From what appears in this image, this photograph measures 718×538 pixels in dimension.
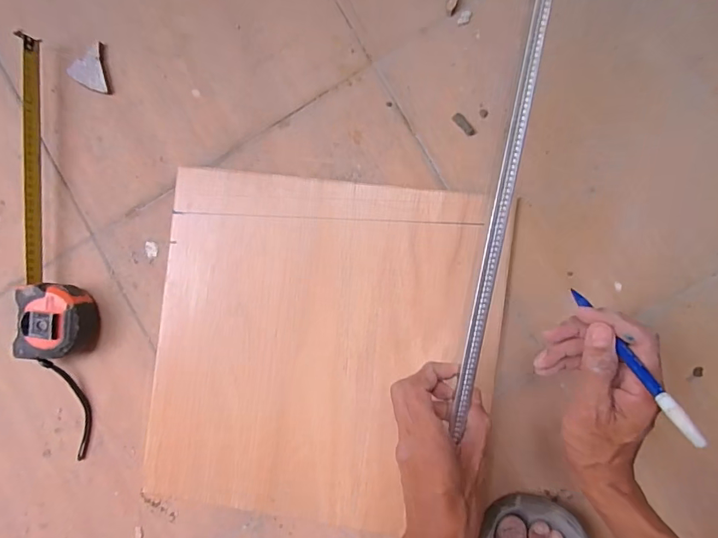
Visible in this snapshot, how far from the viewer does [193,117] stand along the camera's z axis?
536 mm

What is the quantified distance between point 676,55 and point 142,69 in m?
0.61

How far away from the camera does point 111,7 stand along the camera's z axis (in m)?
0.55

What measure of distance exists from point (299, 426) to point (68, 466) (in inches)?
11.88

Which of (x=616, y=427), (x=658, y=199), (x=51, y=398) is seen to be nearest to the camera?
(x=616, y=427)

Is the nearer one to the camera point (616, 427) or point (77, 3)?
point (616, 427)

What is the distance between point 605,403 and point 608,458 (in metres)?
0.04

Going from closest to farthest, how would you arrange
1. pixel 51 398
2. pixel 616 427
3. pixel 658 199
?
pixel 616 427, pixel 658 199, pixel 51 398

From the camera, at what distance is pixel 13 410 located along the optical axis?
559mm

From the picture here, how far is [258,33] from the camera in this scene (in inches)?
20.70

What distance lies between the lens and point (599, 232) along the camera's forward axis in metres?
0.48

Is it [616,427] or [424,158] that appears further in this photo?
[424,158]

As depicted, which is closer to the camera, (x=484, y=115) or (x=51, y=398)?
(x=484, y=115)

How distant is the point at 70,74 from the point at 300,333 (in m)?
0.43

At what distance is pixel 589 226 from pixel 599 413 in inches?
8.98

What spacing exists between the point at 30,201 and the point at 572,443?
2.085 ft

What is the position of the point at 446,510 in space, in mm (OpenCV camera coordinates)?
(70, 195, 346)

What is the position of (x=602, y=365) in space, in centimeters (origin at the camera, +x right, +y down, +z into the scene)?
(18.9, 7.5, 33.4)

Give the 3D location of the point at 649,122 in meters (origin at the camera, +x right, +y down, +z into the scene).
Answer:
(0.319, -0.160, 0.479)

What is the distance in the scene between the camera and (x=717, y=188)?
46.6 cm

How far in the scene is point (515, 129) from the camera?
1.204 feet

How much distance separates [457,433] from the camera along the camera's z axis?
1.288 ft

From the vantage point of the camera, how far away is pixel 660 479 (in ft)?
1.52
